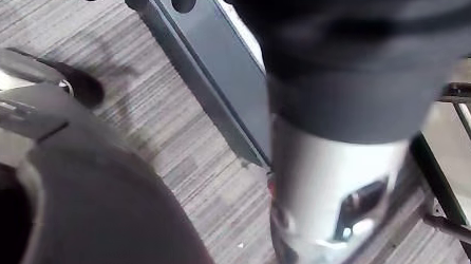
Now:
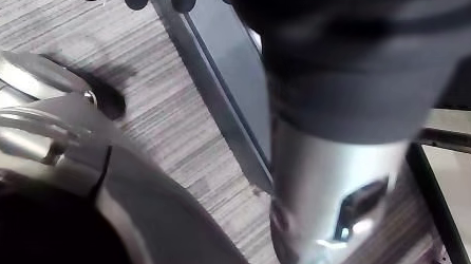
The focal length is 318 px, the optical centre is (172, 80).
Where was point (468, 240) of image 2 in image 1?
[458, 189]
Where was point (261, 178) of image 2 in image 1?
[246, 151]
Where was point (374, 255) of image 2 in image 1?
hidden
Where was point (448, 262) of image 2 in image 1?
[441, 213]
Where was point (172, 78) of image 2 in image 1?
[148, 60]
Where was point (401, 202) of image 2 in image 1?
hidden
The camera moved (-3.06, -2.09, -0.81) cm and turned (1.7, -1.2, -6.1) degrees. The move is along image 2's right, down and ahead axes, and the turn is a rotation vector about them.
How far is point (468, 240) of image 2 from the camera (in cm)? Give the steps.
Same point in image 1: (458, 189)
Lens distortion: small
Corrected for the turn = (458, 189) rotated by (-1.7, 1.2, 6.1) degrees = (460, 233)
Parallax in x = 460 - 468 = -8 px, too small to triangulate
Estimated depth ≈ 75.2 cm
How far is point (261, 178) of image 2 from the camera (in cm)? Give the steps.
Same point in image 1: (246, 151)
Lens distortion: small
Corrected for the turn = (246, 151) rotated by (-1.7, 1.2, 6.1) degrees = (245, 169)
Parallax in x = 245 - 261 = -16 px
Pixels from centre = 245 - 172 = 73 px
Depth = (focal length · move right - pixels from centre · move ahead) / parallax = (318 · (-3.06) - 73 · (-0.81)) / (-16) = (-973.08 - (-59.13)) / (-16) = -913.95 / (-16) = 57.1 cm
